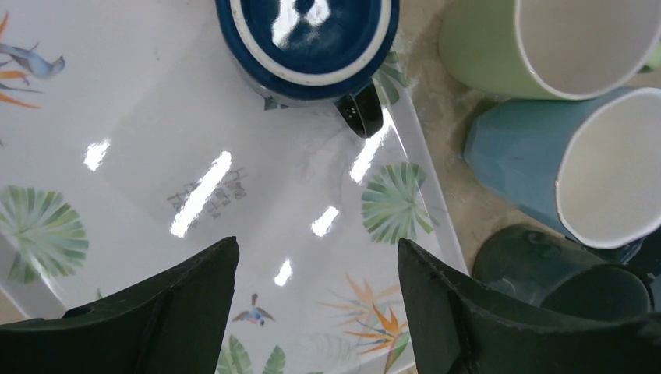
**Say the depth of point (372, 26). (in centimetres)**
14.9

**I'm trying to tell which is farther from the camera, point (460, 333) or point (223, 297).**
point (223, 297)

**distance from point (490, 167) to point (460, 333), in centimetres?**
16.8

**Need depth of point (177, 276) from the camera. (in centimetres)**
9.6

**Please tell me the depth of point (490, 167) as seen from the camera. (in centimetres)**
22.0

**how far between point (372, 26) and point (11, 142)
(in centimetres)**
23.7

